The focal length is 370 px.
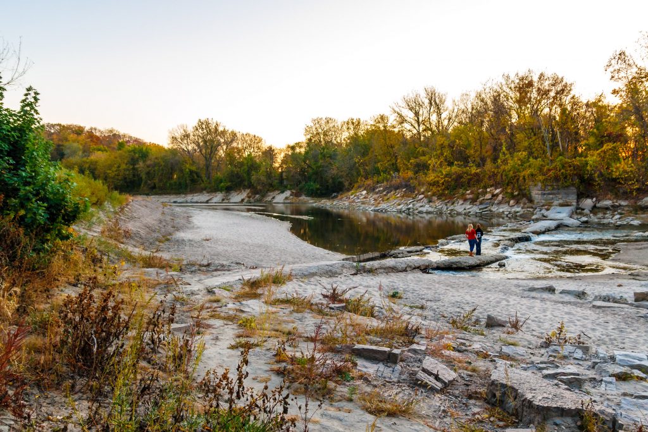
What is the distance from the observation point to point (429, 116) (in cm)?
6412

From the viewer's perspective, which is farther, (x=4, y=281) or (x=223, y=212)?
(x=223, y=212)

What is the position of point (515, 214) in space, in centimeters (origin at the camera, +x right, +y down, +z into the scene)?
(1875, -19, 3625)

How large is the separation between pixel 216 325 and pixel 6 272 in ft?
11.2

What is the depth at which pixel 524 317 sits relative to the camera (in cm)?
859

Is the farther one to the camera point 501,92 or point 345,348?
point 501,92

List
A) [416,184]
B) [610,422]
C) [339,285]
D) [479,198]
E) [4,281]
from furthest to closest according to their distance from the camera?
[416,184] > [479,198] > [339,285] > [4,281] > [610,422]

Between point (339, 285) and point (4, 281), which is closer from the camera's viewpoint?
point (4, 281)

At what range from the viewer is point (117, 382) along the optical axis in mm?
3195

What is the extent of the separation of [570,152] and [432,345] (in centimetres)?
4158

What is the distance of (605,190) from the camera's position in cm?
3344

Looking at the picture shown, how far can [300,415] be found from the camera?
3.60m

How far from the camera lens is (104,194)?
2344cm

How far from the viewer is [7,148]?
285 inches

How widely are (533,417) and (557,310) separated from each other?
20.9 feet

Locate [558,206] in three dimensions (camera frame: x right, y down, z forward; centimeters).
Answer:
(2184, -88, 3447)

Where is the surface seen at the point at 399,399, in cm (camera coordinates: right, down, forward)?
(89, 216, 435)

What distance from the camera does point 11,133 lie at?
7457 millimetres

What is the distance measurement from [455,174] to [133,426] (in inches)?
2025

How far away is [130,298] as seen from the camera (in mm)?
6316

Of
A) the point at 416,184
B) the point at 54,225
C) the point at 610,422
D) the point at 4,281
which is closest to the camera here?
the point at 610,422

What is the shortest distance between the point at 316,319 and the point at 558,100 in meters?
43.3

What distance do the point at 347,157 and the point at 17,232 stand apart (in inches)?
2860
